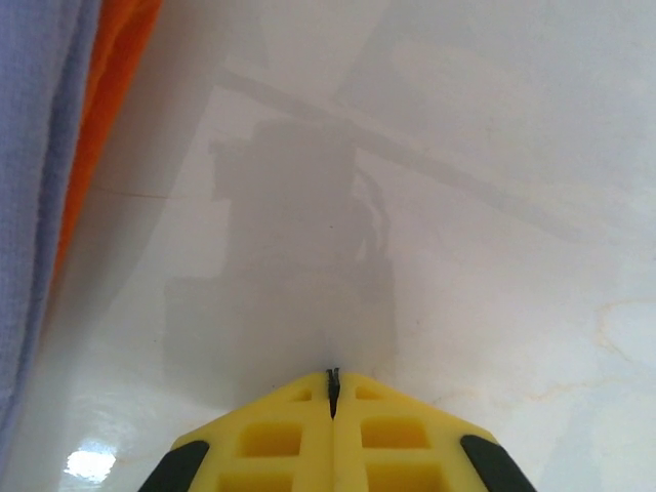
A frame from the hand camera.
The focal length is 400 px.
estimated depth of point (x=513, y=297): 9.5 cm
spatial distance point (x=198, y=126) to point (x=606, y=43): 8.9 cm
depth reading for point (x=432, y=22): 8.2 cm
